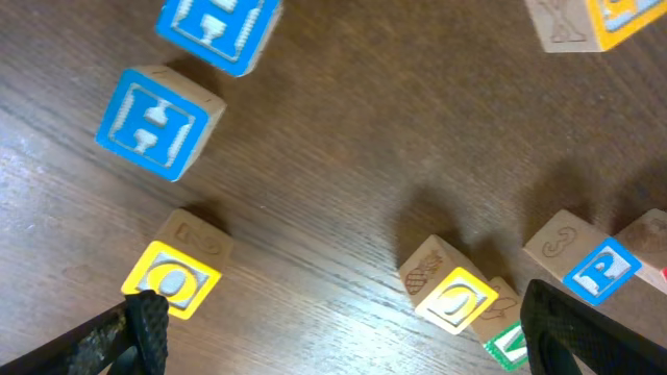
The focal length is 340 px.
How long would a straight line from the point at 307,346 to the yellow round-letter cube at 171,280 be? Close to 9.7 centimeters.
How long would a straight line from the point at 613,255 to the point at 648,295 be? Close to 9.6 centimeters.
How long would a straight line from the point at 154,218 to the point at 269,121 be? Close to 7.2 centimeters.
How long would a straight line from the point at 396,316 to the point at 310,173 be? Close to 10.3 centimeters.
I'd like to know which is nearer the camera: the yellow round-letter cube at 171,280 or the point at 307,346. The closer one is the yellow round-letter cube at 171,280.
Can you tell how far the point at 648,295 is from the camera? Estimated at 21.5 centimeters.
